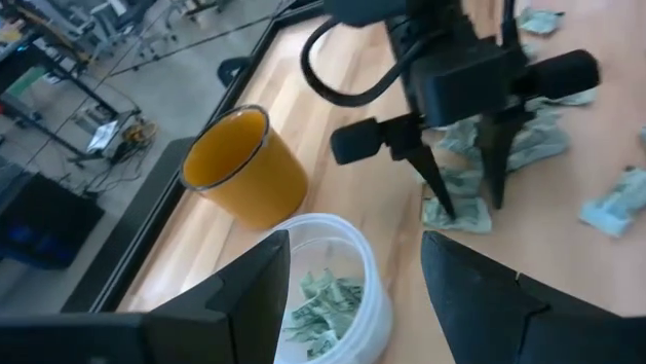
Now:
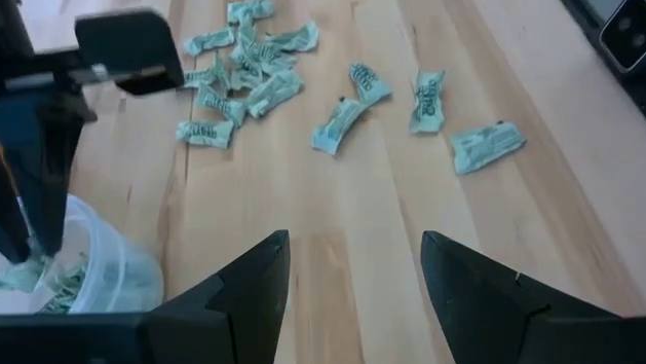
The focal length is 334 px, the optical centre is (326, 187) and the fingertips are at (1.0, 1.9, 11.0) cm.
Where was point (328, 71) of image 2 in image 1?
[607, 132]
